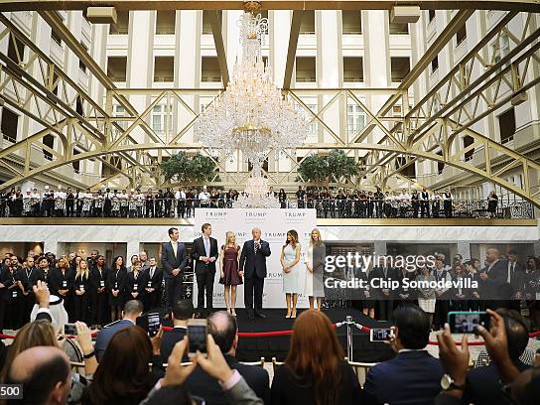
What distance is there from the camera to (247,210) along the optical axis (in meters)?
8.90

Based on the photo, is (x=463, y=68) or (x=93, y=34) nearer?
(x=463, y=68)

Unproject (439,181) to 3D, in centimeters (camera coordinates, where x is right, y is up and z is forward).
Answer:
(902, 114, 2237)

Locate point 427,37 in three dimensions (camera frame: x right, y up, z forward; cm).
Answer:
(899, 945, 2396)

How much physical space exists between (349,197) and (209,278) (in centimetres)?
956

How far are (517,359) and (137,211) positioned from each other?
1436 centimetres

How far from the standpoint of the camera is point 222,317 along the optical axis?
7.39 ft

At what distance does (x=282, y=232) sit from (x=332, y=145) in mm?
5574

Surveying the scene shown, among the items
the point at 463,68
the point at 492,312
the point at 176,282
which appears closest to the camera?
the point at 492,312

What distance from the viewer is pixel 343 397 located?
2031 millimetres

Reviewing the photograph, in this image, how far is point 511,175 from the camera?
1749cm

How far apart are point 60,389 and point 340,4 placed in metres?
6.29

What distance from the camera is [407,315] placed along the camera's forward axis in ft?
7.77

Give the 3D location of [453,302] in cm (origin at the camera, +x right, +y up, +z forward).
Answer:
(407, -222, 933)

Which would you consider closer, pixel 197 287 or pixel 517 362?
pixel 517 362

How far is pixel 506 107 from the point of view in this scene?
58.6ft

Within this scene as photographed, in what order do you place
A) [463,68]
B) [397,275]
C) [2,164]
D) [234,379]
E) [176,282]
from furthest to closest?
[2,164] > [463,68] > [176,282] > [397,275] > [234,379]

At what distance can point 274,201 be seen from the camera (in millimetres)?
13783

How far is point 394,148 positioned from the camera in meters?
13.1

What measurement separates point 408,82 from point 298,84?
552 inches

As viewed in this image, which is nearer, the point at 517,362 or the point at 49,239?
the point at 517,362

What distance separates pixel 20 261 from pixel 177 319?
39.6 feet

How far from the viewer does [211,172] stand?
66.4 feet
